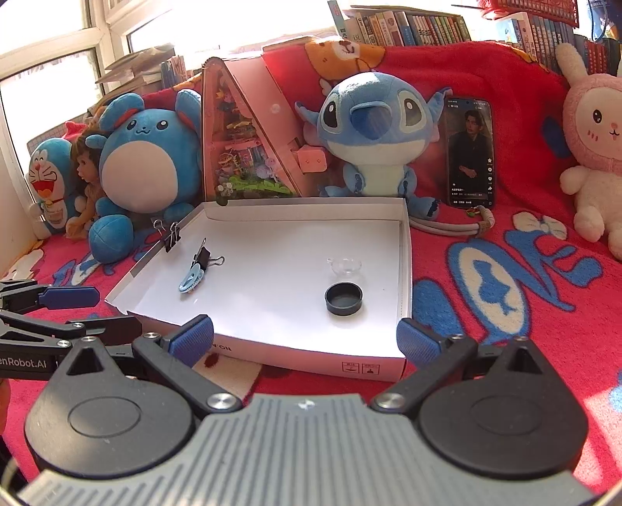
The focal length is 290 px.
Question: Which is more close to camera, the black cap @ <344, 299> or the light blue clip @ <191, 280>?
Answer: The black cap.

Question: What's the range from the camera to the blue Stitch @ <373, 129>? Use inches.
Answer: Approx. 11.8 in.

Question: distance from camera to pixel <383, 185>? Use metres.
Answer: Approx. 0.346 m.

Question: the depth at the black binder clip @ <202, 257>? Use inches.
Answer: Approx. 13.1 in.

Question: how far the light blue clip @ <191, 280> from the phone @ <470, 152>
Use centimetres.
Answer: Approx. 40.2 cm.

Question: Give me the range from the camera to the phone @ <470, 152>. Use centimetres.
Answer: Approx. 35.0 cm.

